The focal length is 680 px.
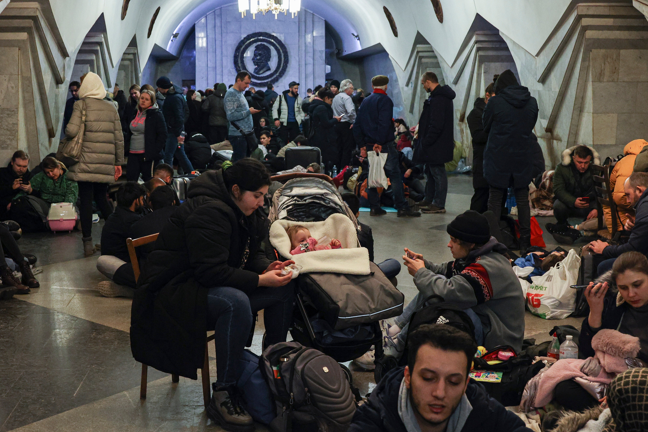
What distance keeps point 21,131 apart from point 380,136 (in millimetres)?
4451

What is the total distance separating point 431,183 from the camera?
8866mm

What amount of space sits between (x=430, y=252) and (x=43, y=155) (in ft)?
18.2

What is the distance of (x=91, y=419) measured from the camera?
3074 millimetres

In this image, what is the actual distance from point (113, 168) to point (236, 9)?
1851cm

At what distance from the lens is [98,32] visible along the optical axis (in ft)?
40.0

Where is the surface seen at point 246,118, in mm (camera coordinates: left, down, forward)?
(1100, -1400, 9657)

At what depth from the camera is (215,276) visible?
2989 millimetres

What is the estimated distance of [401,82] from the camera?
17779mm

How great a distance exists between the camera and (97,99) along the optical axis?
654cm

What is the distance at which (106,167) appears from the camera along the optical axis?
255 inches

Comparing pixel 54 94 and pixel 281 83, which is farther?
pixel 281 83

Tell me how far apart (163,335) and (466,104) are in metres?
11.0

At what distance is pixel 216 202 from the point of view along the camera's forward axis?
303 centimetres

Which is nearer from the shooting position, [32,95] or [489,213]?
[489,213]

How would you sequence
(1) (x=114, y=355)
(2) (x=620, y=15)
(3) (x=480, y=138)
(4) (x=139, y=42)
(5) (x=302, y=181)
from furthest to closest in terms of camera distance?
(4) (x=139, y=42) → (2) (x=620, y=15) → (3) (x=480, y=138) → (5) (x=302, y=181) → (1) (x=114, y=355)

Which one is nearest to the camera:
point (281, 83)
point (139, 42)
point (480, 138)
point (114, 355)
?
point (114, 355)

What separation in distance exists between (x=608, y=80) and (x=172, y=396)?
738 cm

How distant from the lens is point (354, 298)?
3293mm

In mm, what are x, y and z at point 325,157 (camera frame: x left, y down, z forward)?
(-26, -900, 10396)

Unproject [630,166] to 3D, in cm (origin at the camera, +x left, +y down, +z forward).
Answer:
(-262, -43, 572)

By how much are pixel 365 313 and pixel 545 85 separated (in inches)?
297

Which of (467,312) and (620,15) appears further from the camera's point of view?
(620,15)
